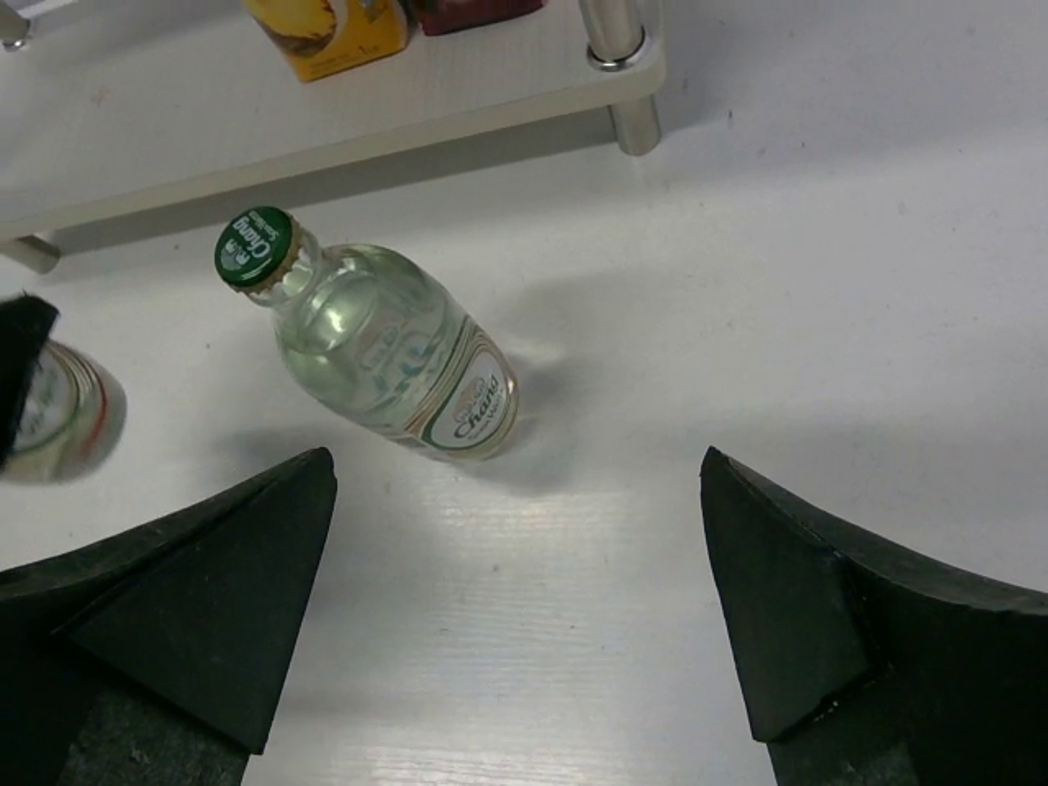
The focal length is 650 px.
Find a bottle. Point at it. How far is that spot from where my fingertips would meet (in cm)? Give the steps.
Where the fingertips would meet: at (514, 469), depth ~ 14.9 cm
Bottle: at (377, 339), depth ~ 21.6 cm
Forward = object depth - fingertip depth = 21.6 - 14.9 = 6.7 cm
Right of the fingertips ~ -4.9 cm
Down from the fingertips ~ -3.5 cm
Total distance = sqrt(forward**2 + right**2 + down**2) = sqrt(6.7**2 + (-4.9)**2 + (-3.5)**2) = 9.0 cm
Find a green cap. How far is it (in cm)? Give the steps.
Pixel: (259, 241)
Opposite edges: (227, 280), (287, 213)
Size in the image = sqrt((287 - 227)**2 + (280 - 213)**2) = 90 px
Physical size ~ 2.6 cm
Depth = focal length * physical size / size in the image = 650 * 2.6 / 90 = 18.8 cm
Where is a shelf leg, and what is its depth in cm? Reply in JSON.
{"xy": [616, 33], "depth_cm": 28.5}
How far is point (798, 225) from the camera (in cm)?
31.6
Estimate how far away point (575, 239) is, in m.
0.352
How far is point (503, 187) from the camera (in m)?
0.379
